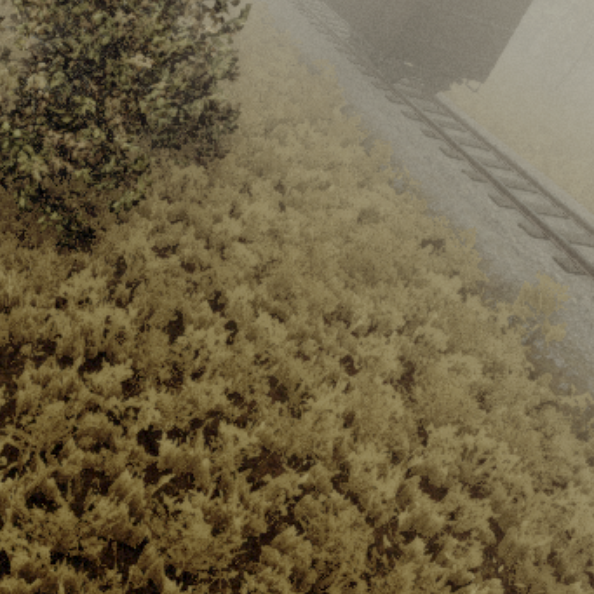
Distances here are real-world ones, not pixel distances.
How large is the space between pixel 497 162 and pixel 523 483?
970cm

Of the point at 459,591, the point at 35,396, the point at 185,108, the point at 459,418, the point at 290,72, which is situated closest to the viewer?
the point at 35,396

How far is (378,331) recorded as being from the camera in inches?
332

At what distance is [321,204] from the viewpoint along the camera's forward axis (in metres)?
9.92

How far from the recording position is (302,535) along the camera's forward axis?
5142 mm

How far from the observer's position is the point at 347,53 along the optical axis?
18.5m

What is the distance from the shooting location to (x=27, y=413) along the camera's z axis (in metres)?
5.28

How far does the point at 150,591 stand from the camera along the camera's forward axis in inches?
186

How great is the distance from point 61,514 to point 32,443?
92 centimetres

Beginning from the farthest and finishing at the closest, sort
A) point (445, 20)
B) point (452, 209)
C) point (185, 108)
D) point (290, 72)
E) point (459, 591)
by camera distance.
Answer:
point (290, 72) → point (445, 20) → point (452, 209) → point (185, 108) → point (459, 591)

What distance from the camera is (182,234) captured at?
26.0ft

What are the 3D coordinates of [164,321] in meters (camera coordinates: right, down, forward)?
(-1.59, 0.27, 6.61)

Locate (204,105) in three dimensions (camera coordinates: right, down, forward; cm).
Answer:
(-141, -295, 811)

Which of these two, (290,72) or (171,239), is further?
(290,72)

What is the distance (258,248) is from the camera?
8.34 meters

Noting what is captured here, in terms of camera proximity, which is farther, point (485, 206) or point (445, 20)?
point (445, 20)

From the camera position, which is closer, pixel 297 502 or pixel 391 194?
pixel 297 502

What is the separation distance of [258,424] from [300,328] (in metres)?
1.62

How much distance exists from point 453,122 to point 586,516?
40.1 ft

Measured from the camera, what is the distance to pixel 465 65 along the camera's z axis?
15.8 meters

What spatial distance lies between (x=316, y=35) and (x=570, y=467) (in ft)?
54.3

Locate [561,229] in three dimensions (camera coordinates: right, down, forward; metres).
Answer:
(5.52, -1.54, 12.50)

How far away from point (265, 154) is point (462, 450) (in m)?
5.98
